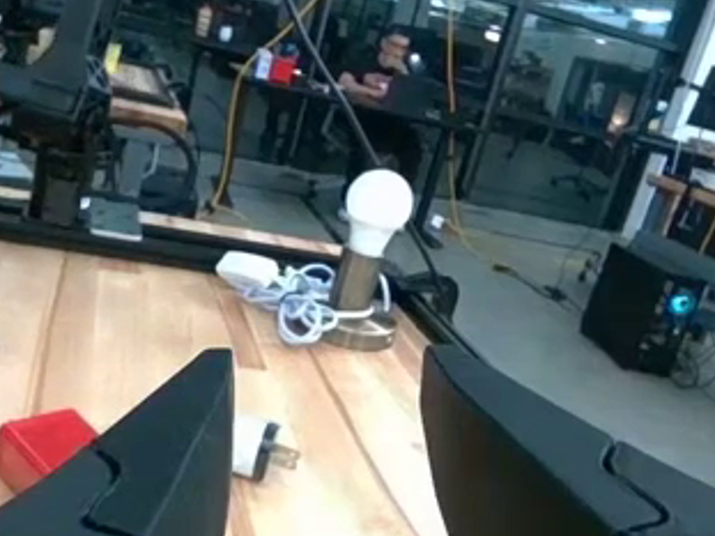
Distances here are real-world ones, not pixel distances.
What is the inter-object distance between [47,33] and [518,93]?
4137 millimetres

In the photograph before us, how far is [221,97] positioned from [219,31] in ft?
1.10

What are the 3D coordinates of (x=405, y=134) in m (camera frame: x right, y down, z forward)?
(0.248, -0.720, 4.114)

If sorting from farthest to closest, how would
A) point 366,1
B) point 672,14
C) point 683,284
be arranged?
point 672,14 > point 366,1 > point 683,284

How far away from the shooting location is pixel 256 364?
23.02 inches

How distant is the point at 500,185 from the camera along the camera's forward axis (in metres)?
4.64

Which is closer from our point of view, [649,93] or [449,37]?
[449,37]

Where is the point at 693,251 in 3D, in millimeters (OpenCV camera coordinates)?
(1449, -70, 3437)

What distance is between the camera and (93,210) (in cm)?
75.8

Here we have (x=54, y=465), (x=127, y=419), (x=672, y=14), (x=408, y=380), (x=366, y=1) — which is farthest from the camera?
(x=672, y=14)

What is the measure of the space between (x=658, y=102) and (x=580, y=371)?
231.2 cm

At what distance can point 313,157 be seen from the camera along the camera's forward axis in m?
4.23

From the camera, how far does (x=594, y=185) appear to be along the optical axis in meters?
4.73

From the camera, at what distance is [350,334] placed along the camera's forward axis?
0.66 metres

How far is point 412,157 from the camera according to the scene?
13.581 ft

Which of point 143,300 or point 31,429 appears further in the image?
point 143,300

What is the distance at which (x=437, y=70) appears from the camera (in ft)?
13.67

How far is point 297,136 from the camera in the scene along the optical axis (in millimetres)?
4156

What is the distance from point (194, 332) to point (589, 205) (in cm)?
444.6

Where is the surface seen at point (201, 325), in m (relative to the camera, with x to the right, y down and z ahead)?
(-0.133, 0.048, 0.624)

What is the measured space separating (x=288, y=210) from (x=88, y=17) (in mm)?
3411

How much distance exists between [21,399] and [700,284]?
318.8 centimetres
